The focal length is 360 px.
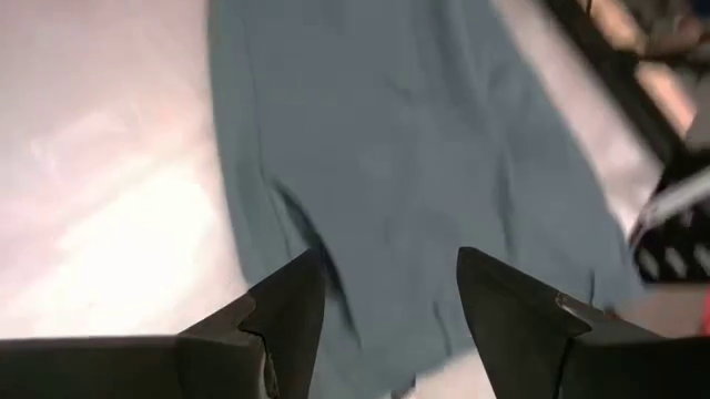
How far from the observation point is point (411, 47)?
408 mm

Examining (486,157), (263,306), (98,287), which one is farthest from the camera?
(486,157)

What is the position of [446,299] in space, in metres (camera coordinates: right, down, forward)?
(0.085, 0.094, 0.345)

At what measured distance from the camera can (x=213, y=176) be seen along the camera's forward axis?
0.987 feet

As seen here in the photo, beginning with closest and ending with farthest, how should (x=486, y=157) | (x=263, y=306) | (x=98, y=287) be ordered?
(x=263, y=306) → (x=98, y=287) → (x=486, y=157)

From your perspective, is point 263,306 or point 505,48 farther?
point 505,48

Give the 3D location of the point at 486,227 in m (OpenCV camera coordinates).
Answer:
(0.138, 0.027, 0.387)

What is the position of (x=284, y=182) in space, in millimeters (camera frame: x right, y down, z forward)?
(-64, -18, 312)

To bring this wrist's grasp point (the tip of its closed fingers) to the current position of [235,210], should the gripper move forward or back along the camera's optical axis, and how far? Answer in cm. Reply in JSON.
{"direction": "forward", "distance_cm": 19.1}

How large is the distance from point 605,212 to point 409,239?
29.4 cm

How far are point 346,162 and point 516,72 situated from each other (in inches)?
11.01

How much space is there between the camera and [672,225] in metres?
0.596

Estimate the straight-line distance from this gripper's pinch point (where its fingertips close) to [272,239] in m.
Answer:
0.210

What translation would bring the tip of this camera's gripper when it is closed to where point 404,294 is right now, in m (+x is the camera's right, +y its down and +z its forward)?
(0.032, 0.065, 0.220)

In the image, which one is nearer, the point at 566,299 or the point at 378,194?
the point at 566,299

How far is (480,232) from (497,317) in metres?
0.318

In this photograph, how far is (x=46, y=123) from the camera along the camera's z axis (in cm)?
26.5

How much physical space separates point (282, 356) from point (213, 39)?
13.31 inches

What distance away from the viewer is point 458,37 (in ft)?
1.383

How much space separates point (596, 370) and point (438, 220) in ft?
1.038

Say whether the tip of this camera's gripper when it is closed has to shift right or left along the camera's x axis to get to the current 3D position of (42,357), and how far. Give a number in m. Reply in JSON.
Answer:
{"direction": "left", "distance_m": 0.041}

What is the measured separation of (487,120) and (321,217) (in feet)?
0.783

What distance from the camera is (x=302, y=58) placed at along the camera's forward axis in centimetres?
35.6

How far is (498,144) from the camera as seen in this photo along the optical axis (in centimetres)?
42.1

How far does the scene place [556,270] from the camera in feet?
1.320

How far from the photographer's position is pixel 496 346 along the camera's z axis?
82 millimetres

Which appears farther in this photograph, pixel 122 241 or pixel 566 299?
pixel 122 241
